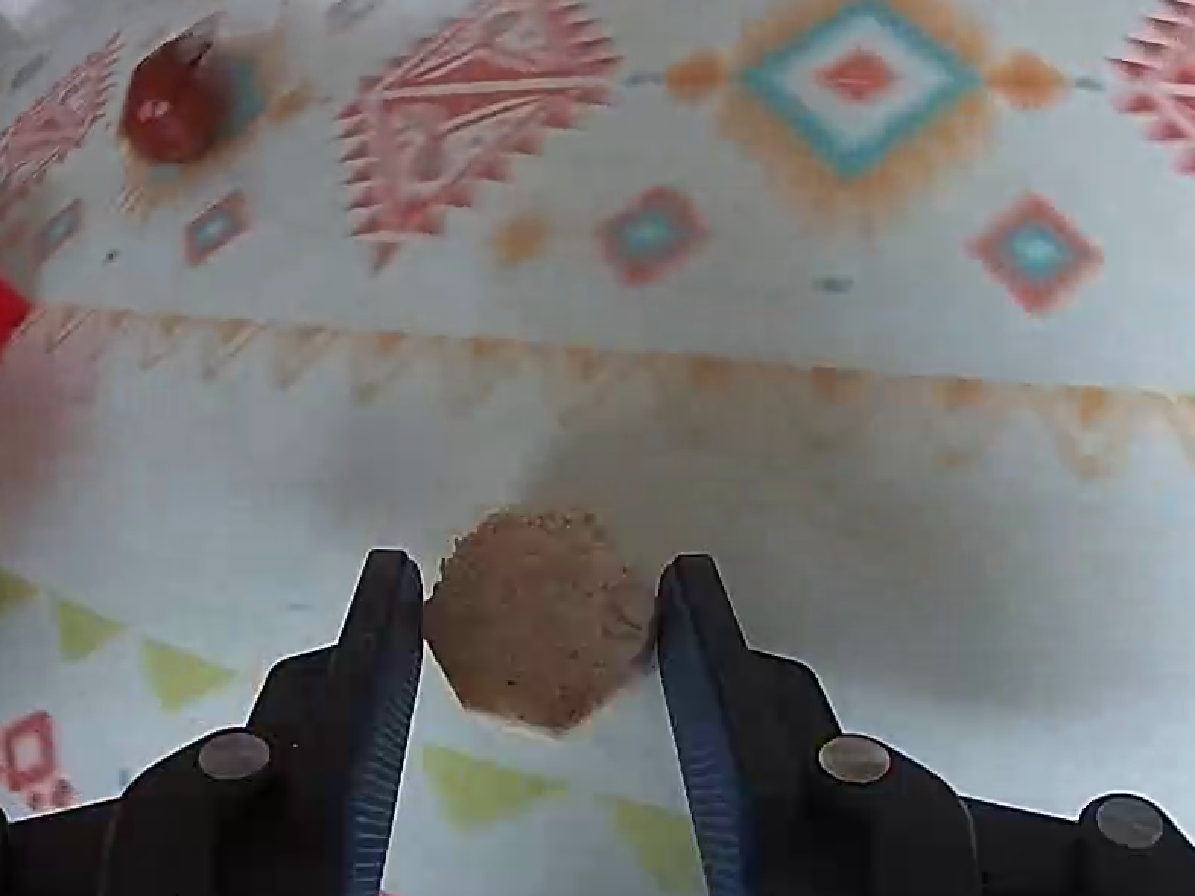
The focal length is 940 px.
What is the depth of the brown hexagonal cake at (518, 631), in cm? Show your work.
Actual span ≈ 2.7 cm
Endpoints: (447, 682), (623, 556)
Span in pixels = √((623 - 447)² + (682 - 556)²) = 216 px
Distance from the camera = focal length × actual span / span in pixels = 940 × 2.7 / 216 = 11.8 cm
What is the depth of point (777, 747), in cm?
8.0
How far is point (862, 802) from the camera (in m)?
0.07
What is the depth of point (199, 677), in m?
0.15
